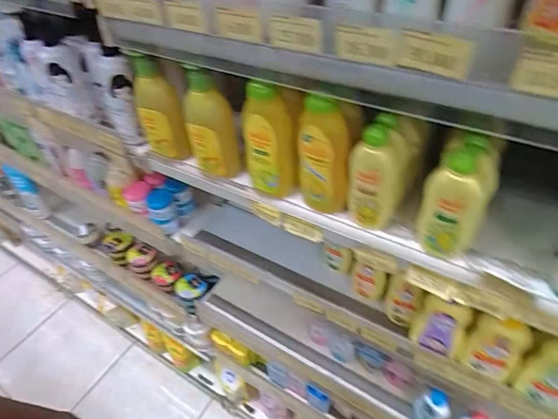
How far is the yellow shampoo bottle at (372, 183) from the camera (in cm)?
44.1
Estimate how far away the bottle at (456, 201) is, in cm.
39.8
